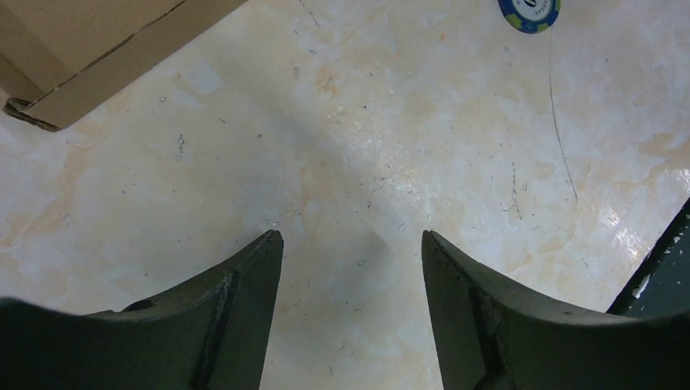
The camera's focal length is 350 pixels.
Input: How much lateral travel brings the tool tip in line with the box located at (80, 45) (cm)? Round it. Just the number. Use signs: + is right.
Output: -11
Input: Determine whether the blue poker chip is within 40 cm of the end-effector fingertips.
Output: Yes.
Input: Estimate how far from the lens the box is. Measure in cm. Round it. Just the number.
Output: 14
